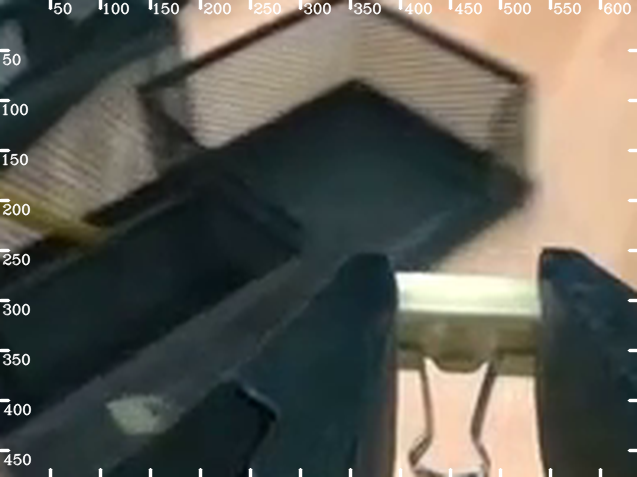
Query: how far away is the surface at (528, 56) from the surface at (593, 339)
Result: 39.3 centimeters
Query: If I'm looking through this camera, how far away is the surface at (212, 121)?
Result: 40.7 centimeters
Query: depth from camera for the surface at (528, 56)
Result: 46.0 centimeters
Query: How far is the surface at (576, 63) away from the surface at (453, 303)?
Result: 36.7 centimeters
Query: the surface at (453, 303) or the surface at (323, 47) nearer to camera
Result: the surface at (453, 303)
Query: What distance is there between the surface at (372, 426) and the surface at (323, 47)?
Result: 36.5 centimeters
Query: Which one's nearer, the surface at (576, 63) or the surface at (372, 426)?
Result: the surface at (372, 426)
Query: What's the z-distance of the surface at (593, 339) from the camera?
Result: 8.4 centimeters
